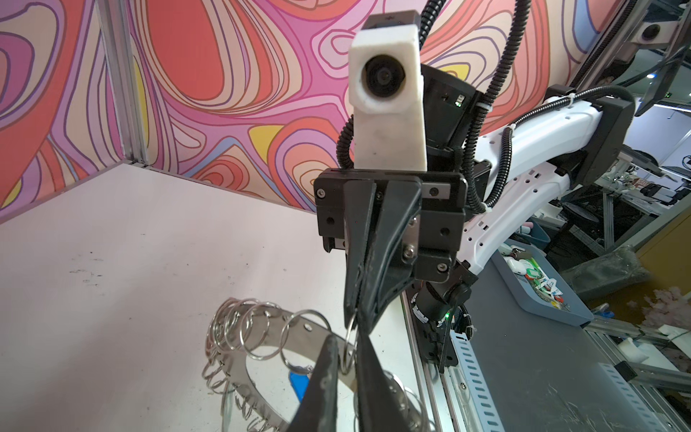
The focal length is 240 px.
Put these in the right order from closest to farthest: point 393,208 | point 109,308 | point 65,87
point 393,208 < point 109,308 < point 65,87

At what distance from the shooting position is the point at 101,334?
0.32 metres

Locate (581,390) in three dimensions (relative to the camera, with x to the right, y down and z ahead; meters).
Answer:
(0.448, 0.320, 0.464)

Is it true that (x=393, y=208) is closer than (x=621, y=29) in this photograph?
Yes

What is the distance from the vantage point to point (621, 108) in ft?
0.96

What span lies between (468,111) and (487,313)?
0.52 meters

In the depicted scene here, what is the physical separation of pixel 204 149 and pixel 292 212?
0.976 feet

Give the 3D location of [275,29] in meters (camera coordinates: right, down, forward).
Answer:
(-0.156, -0.368, 0.521)

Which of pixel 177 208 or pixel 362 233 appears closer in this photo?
pixel 362 233

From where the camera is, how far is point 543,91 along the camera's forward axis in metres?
0.57

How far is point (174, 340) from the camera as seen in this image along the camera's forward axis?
0.34m

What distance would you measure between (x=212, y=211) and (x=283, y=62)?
35.9 centimetres

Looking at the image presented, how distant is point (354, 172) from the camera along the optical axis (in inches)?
6.50

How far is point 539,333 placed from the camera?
1.816 ft

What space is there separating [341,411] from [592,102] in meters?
0.51

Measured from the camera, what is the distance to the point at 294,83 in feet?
1.88

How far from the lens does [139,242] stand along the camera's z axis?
43.8cm

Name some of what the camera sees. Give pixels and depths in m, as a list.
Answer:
- parts bin (542, 302): 0.597 m
